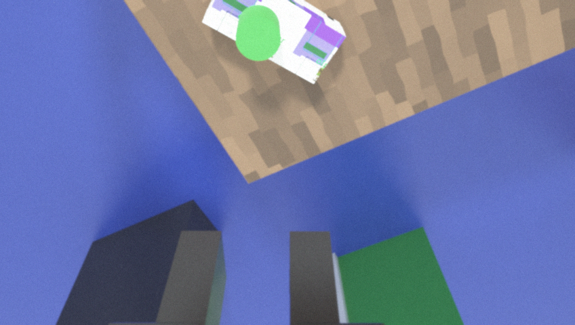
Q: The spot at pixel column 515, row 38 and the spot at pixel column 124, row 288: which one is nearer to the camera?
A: the spot at pixel column 515, row 38
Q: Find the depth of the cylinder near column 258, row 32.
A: 41 cm
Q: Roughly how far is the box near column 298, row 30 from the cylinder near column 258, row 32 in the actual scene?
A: 5 cm
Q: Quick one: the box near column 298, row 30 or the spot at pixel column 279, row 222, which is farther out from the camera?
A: the spot at pixel column 279, row 222
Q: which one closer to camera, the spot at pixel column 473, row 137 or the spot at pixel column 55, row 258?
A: the spot at pixel column 473, row 137
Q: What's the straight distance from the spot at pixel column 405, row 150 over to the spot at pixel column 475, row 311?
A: 109 cm
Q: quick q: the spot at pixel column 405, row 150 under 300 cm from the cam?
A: yes
